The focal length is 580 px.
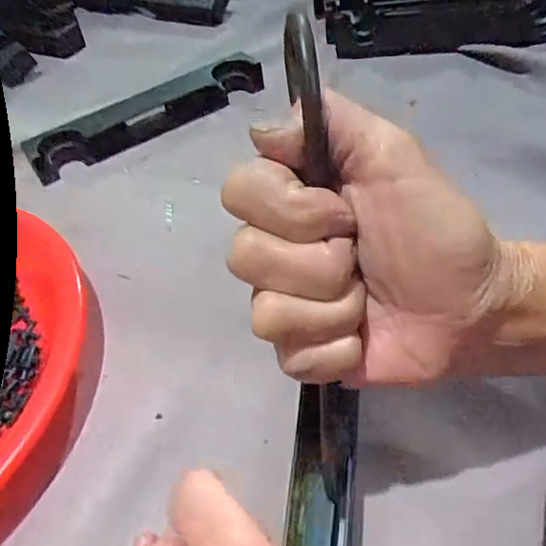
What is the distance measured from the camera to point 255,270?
0.192 metres

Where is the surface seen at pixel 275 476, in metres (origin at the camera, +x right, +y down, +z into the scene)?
(0.001, 0.088, 0.253)

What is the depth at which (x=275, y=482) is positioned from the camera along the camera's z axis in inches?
9.87

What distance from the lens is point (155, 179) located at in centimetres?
41.4

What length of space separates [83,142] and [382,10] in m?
0.275

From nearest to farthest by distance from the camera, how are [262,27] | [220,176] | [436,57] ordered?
[220,176] < [436,57] < [262,27]

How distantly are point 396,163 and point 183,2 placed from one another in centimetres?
47.1

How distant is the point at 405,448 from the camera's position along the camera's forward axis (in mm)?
258

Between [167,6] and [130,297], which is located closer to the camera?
[130,297]

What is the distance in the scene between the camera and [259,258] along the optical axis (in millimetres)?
191

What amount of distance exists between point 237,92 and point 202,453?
0.315 meters

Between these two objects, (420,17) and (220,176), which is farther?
(420,17)

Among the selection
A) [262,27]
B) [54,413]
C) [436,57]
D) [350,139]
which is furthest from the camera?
[262,27]

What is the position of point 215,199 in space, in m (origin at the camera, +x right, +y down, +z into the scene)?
(-0.039, -0.050, 0.397)

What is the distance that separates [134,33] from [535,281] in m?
0.515

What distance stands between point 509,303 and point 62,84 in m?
0.480

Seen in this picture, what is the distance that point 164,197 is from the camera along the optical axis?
1.308ft

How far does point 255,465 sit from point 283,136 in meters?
0.149

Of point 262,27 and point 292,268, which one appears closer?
point 292,268

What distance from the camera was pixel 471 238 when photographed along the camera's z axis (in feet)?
0.614

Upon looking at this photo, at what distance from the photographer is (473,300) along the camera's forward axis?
0.630 feet

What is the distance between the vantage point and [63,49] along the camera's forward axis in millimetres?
564

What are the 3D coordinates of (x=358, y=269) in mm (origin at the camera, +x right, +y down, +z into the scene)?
(30, -1, 202)
